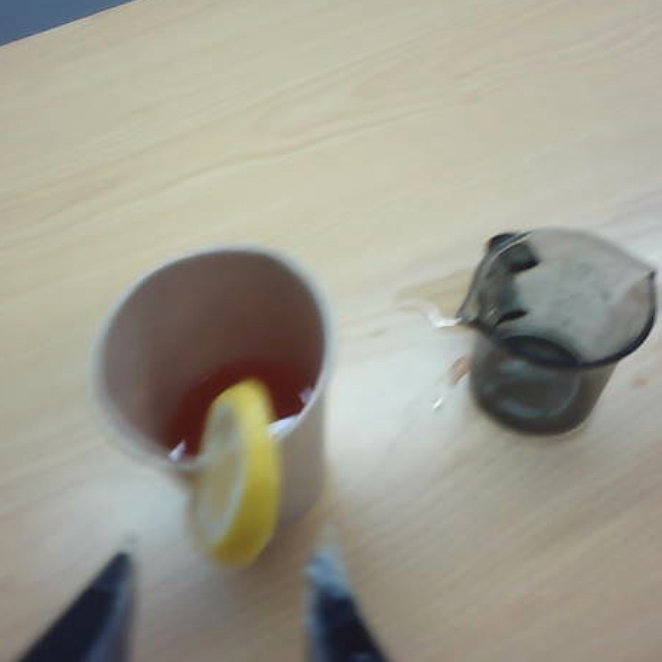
Q: Moving straight from the camera at a steady speed, which of the thin pale-yellow lemon slice at (237, 472) or the off-white tapered paper cup at (219, 367) would be reached later? Return JSON.
A: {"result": "the off-white tapered paper cup"}
Q: If a printer prints this photo starting from its top edge, which of the off-white tapered paper cup at (219, 367) or the thin pale-yellow lemon slice at (237, 472) gets printed first? Return JSON.
A: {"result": "the off-white tapered paper cup"}
Q: If objects in the photo were listed from top to bottom, which of the off-white tapered paper cup at (219, 367) or the thin pale-yellow lemon slice at (237, 472) would come later? Return JSON.
A: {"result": "the thin pale-yellow lemon slice"}
Q: If the off-white tapered paper cup at (219, 367) were picked up and set down right beside the thin pale-yellow lemon slice at (237, 472), would it have moved mostly away from the camera or toward the camera? Return JSON.
A: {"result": "toward the camera"}
